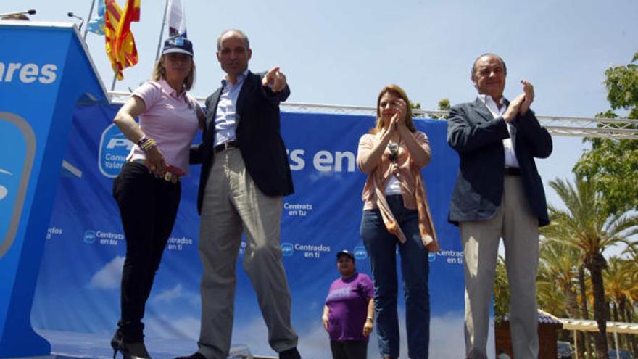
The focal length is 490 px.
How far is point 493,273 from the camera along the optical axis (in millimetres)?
2578

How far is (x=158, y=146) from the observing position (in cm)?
256

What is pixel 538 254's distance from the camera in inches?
102

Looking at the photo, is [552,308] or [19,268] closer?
[19,268]

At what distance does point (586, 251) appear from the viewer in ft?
51.4

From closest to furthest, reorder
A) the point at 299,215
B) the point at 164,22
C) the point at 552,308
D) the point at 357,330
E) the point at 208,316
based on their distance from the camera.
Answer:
1. the point at 208,316
2. the point at 357,330
3. the point at 299,215
4. the point at 164,22
5. the point at 552,308

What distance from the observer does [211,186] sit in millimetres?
2514

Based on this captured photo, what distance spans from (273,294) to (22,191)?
1.43 meters

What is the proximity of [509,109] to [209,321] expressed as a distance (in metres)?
1.90

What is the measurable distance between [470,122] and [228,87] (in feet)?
4.60

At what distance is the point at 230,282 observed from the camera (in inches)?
96.7

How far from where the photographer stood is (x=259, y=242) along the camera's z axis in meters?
2.28

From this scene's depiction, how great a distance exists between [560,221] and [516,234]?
15.0m

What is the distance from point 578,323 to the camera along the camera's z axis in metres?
23.1

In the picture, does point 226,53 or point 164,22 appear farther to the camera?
point 164,22

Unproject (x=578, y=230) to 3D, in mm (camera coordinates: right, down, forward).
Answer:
(8271, 1619, 15547)

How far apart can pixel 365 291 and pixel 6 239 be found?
10.4ft

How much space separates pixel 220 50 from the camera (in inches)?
102

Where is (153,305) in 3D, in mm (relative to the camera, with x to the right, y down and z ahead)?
(-1994, 1518, 5863)

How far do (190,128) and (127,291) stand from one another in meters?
0.90

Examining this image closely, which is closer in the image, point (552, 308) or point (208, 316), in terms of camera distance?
point (208, 316)

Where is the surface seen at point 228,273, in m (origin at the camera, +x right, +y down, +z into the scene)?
(-0.46, 0.48, 2.46)

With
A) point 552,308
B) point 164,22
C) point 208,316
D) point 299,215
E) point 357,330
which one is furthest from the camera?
point 552,308
